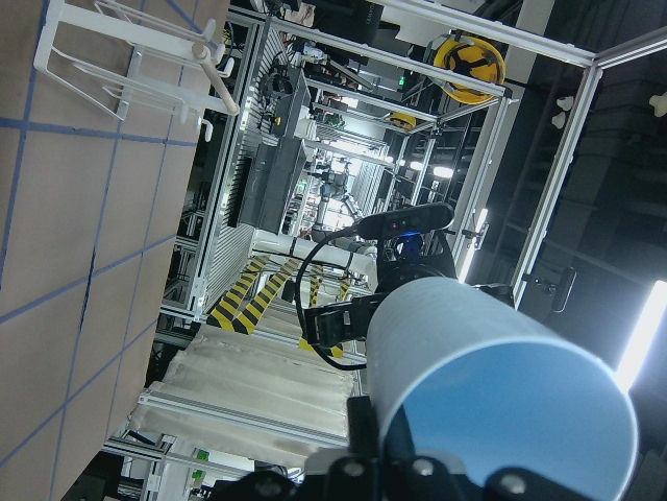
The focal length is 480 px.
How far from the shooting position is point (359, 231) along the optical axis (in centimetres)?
42.3

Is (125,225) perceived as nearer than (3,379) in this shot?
No

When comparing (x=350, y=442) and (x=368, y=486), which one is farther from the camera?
(x=350, y=442)

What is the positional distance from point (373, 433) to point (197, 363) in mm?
2110

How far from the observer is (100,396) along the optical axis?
1.04m

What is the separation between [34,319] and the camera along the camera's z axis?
675mm

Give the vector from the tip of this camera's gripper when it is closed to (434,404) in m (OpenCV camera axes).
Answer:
(0.028, 0.005, 0.039)

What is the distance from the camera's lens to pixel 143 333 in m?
1.24

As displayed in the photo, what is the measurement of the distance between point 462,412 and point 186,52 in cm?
50.0

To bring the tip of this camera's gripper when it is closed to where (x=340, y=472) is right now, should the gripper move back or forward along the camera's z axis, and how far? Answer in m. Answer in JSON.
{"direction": "back", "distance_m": 0.049}

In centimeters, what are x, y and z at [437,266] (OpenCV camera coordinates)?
(8.8, 1.2, 42.3)

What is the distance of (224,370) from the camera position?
210.7cm

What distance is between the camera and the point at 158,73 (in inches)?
33.93

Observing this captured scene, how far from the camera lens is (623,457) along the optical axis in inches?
5.54

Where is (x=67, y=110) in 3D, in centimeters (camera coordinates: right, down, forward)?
(-34.1, -18.0, 61.1)

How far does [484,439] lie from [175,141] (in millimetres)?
1025

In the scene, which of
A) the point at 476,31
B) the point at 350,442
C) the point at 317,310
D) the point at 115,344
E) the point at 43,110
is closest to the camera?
the point at 350,442

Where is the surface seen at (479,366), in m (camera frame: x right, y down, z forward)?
(0.056, 0.045, 0.189)

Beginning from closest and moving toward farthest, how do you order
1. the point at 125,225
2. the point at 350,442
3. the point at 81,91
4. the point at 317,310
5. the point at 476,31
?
1. the point at 350,442
2. the point at 317,310
3. the point at 81,91
4. the point at 125,225
5. the point at 476,31

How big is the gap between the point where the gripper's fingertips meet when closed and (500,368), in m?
0.06

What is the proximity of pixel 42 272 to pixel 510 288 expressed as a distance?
2.032ft

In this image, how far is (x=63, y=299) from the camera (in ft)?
2.44

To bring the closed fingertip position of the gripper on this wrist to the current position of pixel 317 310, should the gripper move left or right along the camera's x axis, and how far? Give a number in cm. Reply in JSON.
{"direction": "left", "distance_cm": 2.7}

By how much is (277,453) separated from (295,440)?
10.4 cm

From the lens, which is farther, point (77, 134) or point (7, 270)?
point (77, 134)

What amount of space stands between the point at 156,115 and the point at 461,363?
87.2 cm

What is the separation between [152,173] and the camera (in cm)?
98.4
